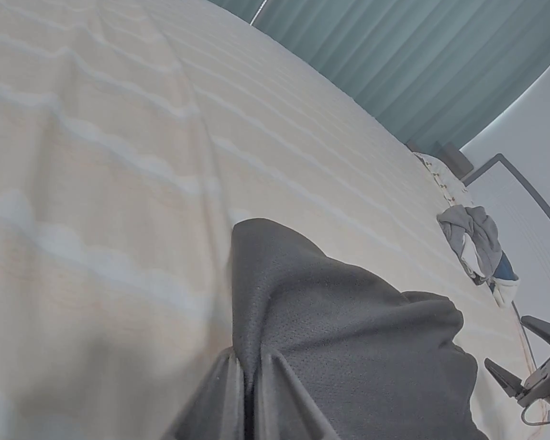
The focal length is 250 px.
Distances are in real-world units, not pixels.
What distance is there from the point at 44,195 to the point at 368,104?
5.818ft

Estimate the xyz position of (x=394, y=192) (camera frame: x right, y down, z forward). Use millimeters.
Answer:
(250, -58, 498)

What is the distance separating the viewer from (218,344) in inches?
4.36

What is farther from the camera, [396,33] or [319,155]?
[396,33]

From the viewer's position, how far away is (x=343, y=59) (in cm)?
132.9

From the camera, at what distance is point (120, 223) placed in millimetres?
113

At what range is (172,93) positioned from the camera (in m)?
0.208

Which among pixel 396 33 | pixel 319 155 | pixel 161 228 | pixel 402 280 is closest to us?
pixel 161 228

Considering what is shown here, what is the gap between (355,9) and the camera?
1.118m

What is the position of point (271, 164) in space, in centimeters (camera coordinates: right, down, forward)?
(-0.3, -5.5, 24.3)

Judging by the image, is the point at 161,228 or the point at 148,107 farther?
the point at 148,107

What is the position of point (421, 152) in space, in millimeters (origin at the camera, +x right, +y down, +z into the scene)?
(1117, -509, 1726)

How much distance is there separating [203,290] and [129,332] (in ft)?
0.142

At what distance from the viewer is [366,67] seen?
53.19 inches

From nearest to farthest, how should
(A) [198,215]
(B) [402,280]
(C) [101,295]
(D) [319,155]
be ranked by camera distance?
(C) [101,295] < (A) [198,215] < (B) [402,280] < (D) [319,155]

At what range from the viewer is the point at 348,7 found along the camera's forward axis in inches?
43.91

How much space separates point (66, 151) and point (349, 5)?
5.314ft

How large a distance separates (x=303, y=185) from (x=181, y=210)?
149 mm

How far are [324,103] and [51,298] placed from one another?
677 millimetres

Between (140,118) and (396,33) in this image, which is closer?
(140,118)

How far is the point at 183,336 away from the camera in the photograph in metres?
0.103

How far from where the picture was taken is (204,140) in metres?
0.190

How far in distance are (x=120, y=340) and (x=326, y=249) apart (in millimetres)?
173
